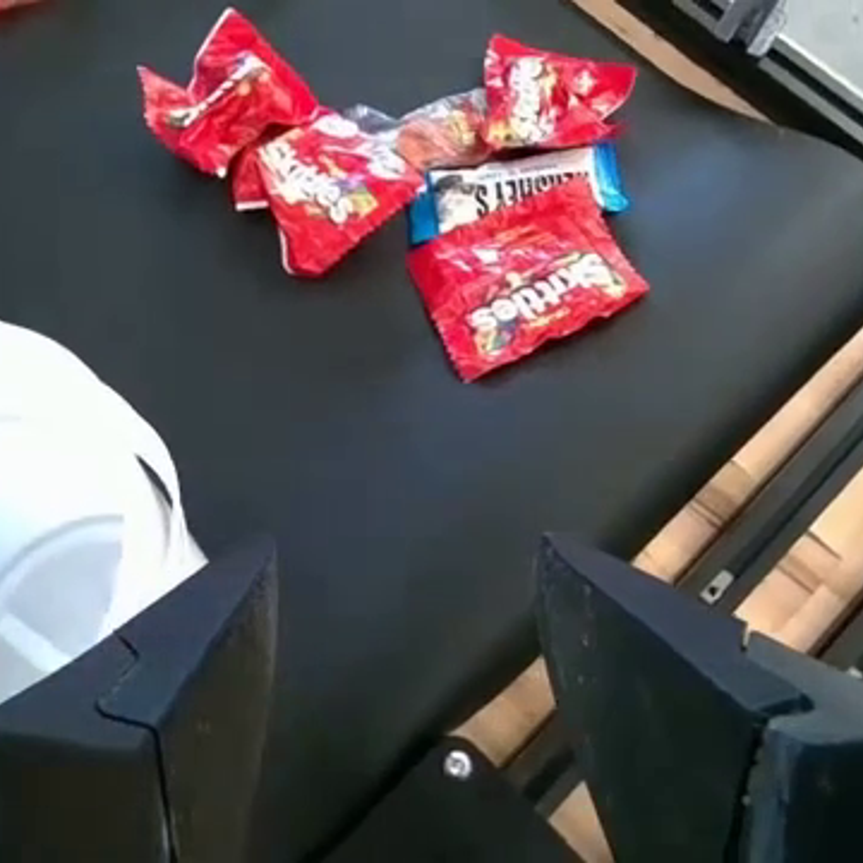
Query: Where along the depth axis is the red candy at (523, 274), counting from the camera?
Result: 319 millimetres
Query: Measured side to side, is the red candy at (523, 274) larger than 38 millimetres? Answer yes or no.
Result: Yes
